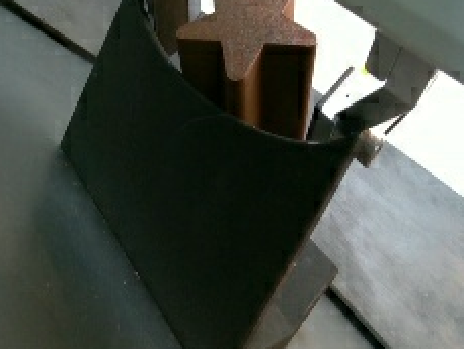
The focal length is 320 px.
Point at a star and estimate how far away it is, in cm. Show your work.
Position in the image: (266, 57)
Edge pixels: (179, 47), (312, 63)
Size in the image = sqrt((312 - 179)**2 + (63 - 47)**2) = 134 px
Real size ~ 5.2 cm
Distance from the camera = focal length * real size / size in the image = 320 * 5.2 / 134 = 12.4 cm
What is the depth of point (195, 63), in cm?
12.8
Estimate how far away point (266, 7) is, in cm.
13.1
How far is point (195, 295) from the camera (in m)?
0.109
